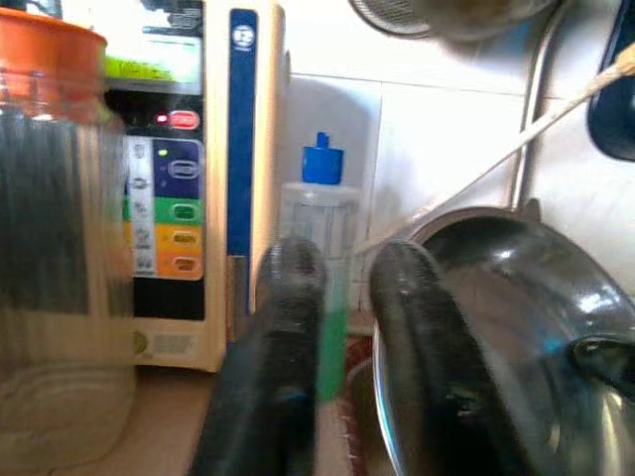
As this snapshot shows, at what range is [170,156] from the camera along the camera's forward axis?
0.876ft

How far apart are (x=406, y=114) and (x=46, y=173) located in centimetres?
36.2

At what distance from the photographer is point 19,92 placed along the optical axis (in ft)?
0.640

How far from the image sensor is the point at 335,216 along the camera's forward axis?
0.281 meters

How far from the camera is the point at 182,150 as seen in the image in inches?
10.49

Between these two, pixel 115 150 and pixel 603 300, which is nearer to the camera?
pixel 603 300

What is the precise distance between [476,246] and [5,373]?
0.275 m

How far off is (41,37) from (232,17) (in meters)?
0.107

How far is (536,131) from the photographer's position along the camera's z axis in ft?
1.238

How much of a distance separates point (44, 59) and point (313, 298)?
20.3 cm

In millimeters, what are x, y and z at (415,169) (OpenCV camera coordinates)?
(112, -80, 467)

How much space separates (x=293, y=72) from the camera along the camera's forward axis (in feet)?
1.436

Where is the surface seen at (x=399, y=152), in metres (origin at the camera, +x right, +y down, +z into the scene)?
(0.093, -0.099, 0.462)

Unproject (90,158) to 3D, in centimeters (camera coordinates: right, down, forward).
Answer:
(-13.1, -4.6, 22.8)

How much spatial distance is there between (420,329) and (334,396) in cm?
29.0

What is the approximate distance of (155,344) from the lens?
0.980 feet

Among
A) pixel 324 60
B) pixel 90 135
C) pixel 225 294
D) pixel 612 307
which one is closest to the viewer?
pixel 612 307

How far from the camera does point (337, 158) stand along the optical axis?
28.8 centimetres

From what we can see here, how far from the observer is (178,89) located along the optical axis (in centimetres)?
25.8

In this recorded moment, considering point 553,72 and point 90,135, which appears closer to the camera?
point 90,135

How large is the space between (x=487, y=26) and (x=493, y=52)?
0.105 metres

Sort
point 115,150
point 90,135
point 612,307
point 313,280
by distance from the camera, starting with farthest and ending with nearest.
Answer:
point 115,150, point 90,135, point 612,307, point 313,280
